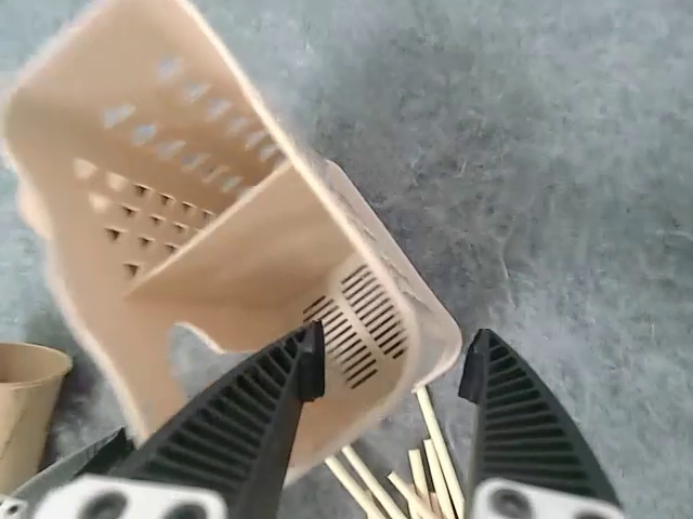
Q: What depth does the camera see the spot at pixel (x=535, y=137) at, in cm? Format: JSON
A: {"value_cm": 26.2}
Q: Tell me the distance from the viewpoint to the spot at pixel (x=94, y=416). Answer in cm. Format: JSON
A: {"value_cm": 31.2}
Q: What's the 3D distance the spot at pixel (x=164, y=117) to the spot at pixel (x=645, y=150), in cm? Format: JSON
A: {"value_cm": 22.8}
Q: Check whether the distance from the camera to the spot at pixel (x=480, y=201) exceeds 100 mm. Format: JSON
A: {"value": true}
